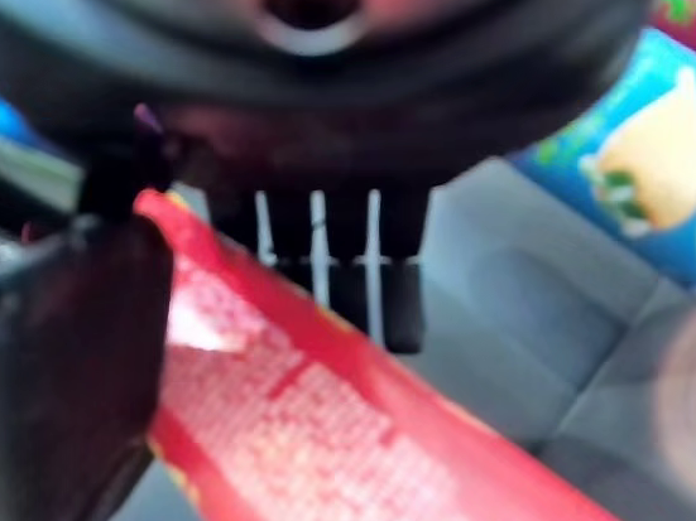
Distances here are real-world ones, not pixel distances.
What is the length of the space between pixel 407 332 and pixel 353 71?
83 mm

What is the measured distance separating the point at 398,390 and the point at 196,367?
0.143 ft

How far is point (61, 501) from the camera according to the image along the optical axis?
0.060 metres

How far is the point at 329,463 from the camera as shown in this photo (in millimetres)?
69

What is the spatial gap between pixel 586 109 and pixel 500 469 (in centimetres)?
6.2

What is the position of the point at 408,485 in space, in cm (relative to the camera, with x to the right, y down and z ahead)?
(1.1, 4.0, 6.7)

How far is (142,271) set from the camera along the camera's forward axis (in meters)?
0.061

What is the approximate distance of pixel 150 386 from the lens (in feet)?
0.237

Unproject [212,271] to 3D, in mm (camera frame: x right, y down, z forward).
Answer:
(-33, 3, 91)

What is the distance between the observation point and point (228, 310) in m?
0.086

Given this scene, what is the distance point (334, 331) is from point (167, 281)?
0.118ft

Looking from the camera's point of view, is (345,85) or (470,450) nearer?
(345,85)

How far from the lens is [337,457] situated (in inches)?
2.74

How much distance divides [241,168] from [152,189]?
0.016 metres

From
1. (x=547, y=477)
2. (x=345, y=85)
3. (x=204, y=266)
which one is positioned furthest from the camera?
(x=204, y=266)

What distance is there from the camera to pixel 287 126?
5.3 centimetres

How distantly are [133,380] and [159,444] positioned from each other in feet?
0.068

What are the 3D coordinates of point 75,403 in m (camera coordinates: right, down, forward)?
(-0.043, 0.022, 0.057)

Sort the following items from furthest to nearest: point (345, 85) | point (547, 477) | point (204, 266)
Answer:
1. point (204, 266)
2. point (547, 477)
3. point (345, 85)

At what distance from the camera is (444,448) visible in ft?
0.231

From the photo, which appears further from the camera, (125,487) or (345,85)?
(125,487)

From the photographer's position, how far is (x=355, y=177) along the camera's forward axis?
76mm
